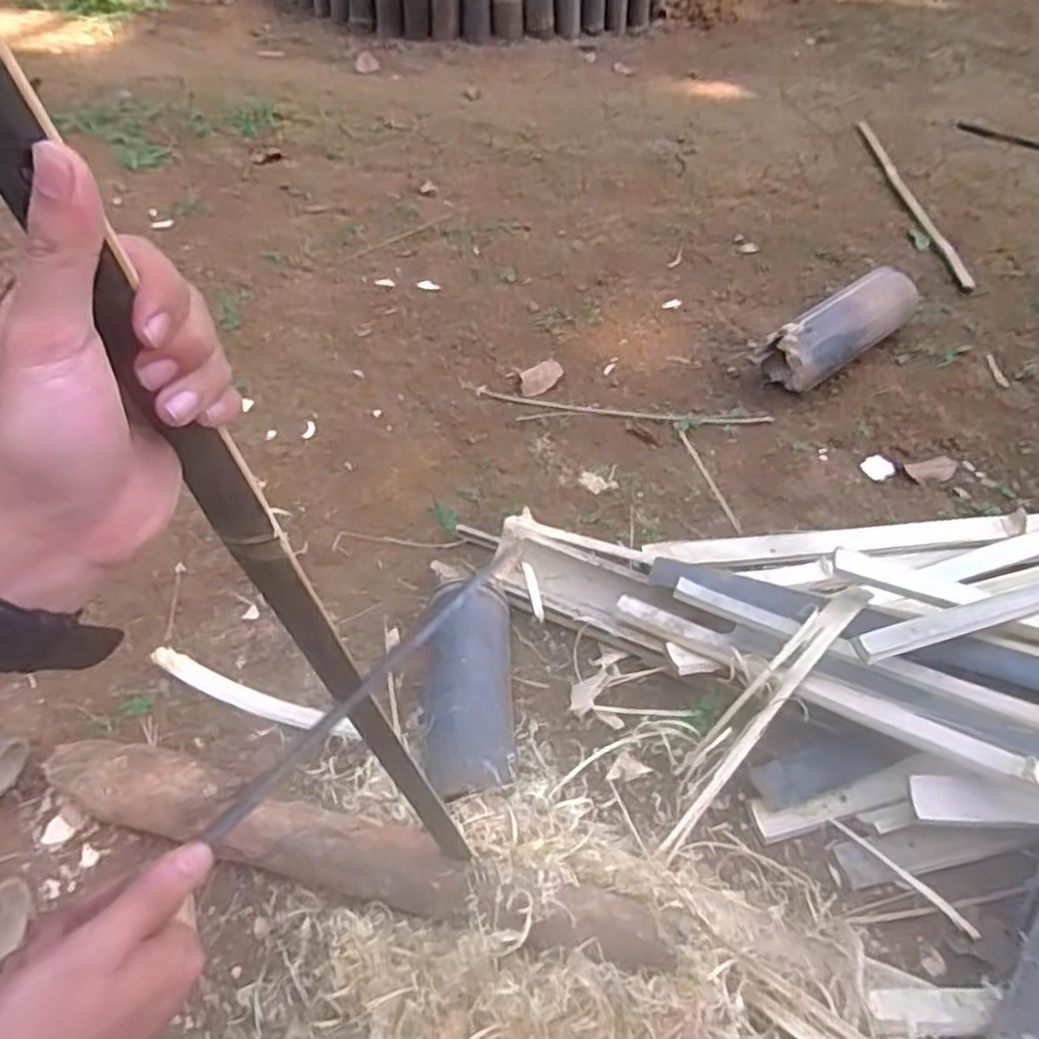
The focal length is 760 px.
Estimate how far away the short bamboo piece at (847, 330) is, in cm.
127.9
